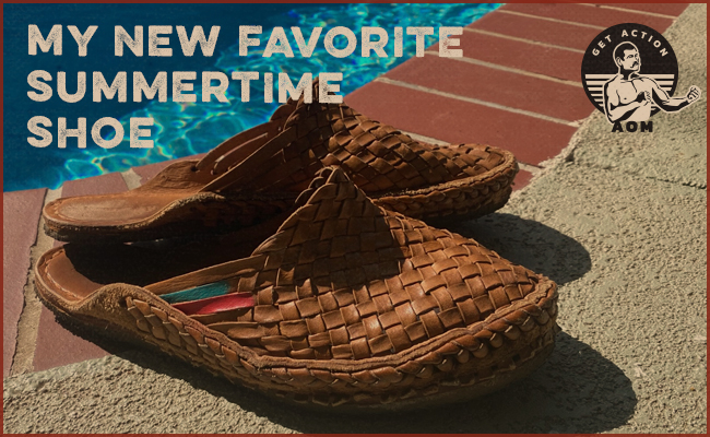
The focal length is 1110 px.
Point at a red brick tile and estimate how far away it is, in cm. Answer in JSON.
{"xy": [461, 121], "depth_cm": 91.2}
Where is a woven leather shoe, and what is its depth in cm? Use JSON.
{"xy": [333, 307], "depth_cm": 58.9}
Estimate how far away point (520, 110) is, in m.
0.93
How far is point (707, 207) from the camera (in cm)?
77.7
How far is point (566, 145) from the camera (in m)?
0.86
